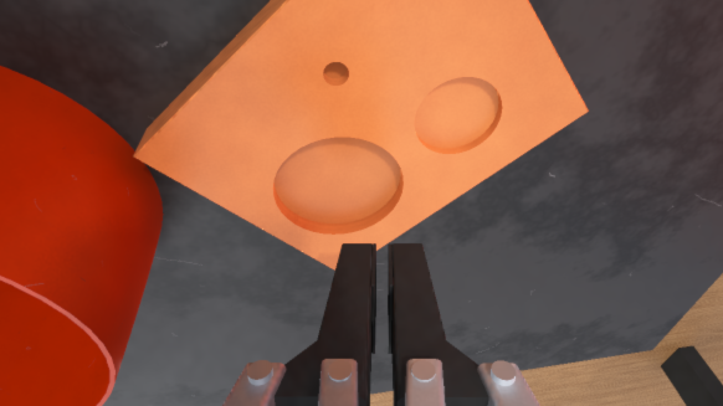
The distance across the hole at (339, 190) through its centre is 4.6 centimetres.
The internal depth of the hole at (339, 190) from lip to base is 0.6 centimetres.
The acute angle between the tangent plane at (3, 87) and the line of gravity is 3°.
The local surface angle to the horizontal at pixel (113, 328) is 90°.
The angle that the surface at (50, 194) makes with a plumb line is 1°.
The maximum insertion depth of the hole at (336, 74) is 0.5 centimetres.
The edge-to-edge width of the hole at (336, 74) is 0.7 centimetres.
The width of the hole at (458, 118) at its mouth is 2.9 centimetres.
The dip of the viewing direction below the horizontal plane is 46°.
